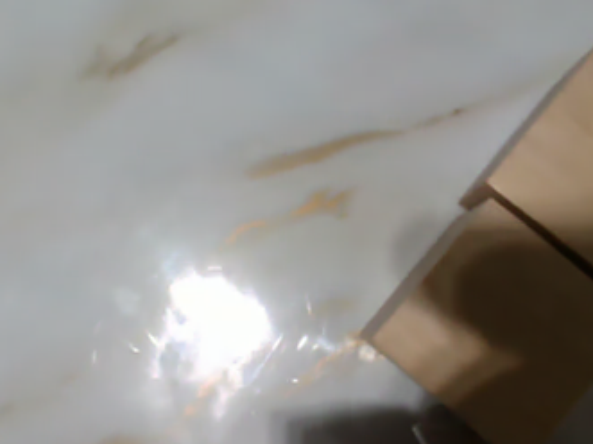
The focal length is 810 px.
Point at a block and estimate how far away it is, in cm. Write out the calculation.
Location: (498, 326)
Edges: (442, 401), (562, 256)
Span in the image = √((562 - 442)² + (401 - 256)²) = 188 px
Physical span ≈ 4.8 cm
Depth = focal length × physical span / span in the image = 810 × 4.8 / 188 = 20.7 cm
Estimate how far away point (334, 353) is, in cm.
25.5
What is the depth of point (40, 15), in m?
0.262
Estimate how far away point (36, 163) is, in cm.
26.0
